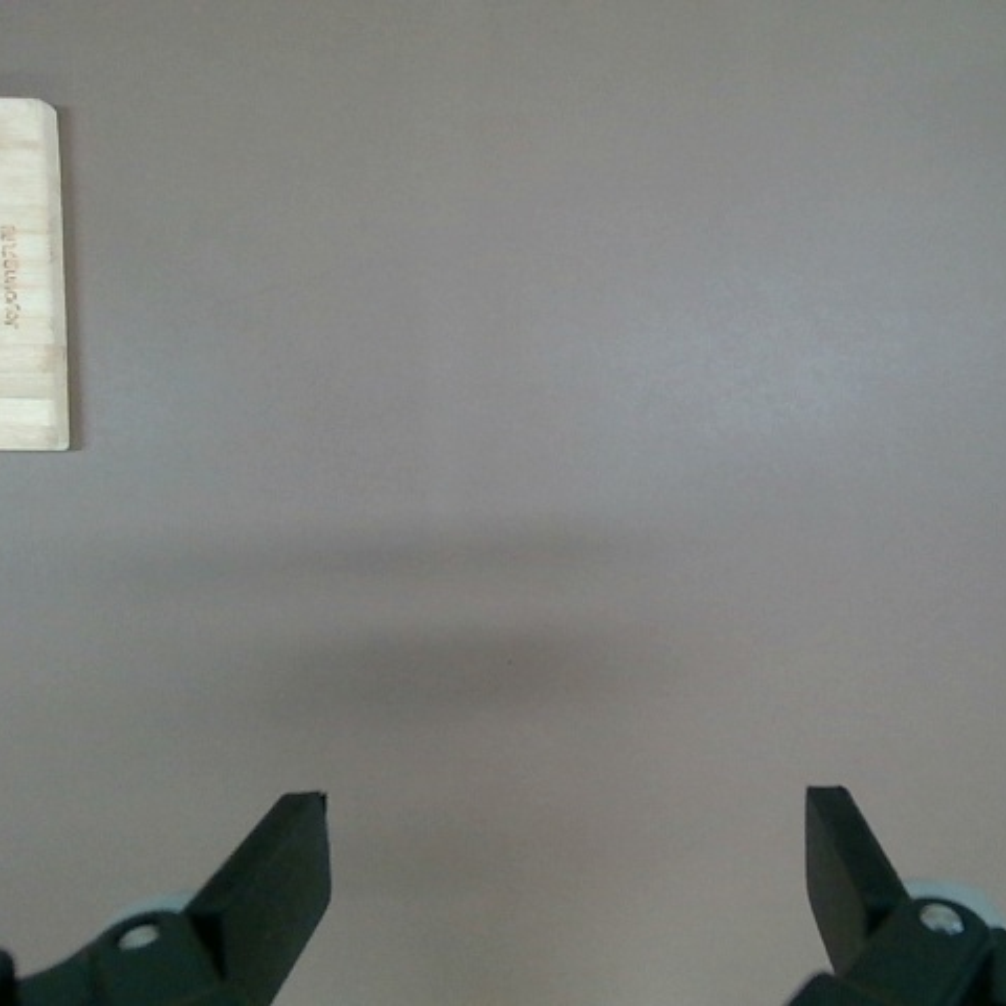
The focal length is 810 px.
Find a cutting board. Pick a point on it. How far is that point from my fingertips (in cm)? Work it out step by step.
Where the fingertips would meet: at (568, 801), depth ≈ 16.4 cm
Cutting board: at (3, 179), depth ≈ 55.8 cm
Ahead = object depth − fingertip depth = 55.8 − 16.4 = 39.4 cm
Right of the fingertips ≈ -41.8 cm
Down from the fingertips ≈ -28.7 cm
Straight-line distance = √(ahead² + right² + down²) = √(39.4² + (-41.8)² + (-28.7)²) = 64.2 cm
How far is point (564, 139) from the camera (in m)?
0.567
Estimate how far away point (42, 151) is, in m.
0.559
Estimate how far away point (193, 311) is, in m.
0.580
